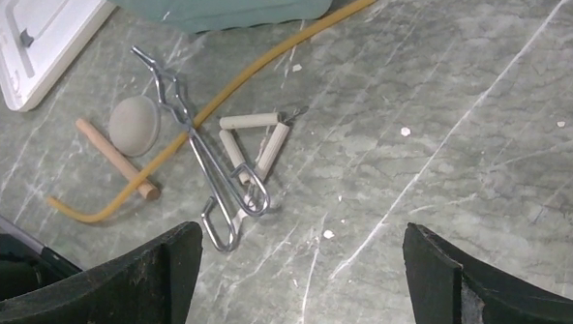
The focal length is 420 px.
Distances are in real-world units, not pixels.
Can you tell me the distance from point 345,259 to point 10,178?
0.478 m

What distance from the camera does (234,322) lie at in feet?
1.131

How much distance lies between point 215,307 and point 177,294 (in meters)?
0.248

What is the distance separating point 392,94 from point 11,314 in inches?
10.93

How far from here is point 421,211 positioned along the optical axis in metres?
0.281

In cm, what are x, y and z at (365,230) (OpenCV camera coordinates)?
(5.8, 5.0, 30.0)

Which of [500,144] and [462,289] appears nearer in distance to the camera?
[462,289]

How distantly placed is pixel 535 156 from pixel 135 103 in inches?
14.39

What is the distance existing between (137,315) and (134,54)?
0.422 m

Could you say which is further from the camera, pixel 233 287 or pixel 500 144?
pixel 233 287

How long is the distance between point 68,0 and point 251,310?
461mm

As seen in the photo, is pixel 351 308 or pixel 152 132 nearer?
pixel 351 308

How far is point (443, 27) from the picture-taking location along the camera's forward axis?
0.297 m

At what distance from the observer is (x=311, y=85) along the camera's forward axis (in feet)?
1.140

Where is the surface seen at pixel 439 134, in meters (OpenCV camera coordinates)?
(0.107, -0.019, 0.285)

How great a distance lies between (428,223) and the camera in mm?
277

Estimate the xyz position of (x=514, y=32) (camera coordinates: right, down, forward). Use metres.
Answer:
(0.152, -0.086, 0.271)

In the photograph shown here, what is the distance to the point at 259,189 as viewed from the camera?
35.4 centimetres

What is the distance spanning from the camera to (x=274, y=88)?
367mm

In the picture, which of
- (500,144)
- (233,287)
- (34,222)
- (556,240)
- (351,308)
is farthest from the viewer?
(34,222)

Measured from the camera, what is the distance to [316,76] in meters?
0.346

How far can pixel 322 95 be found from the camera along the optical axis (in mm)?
341

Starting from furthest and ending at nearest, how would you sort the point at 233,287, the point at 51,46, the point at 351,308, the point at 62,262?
the point at 51,46
the point at 62,262
the point at 233,287
the point at 351,308
